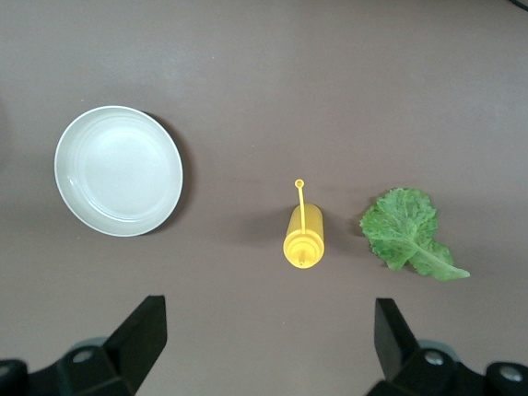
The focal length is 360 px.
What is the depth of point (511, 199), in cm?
53.0
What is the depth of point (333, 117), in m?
0.527
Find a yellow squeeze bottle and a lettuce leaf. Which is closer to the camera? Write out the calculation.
Yellow squeeze bottle: pixel (304, 239), depth ≈ 40.5 cm
Lettuce leaf: pixel (400, 225), depth ≈ 52.8 cm
Compare the depths: 40.5 < 52.8
Closer: yellow squeeze bottle
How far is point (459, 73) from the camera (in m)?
0.507
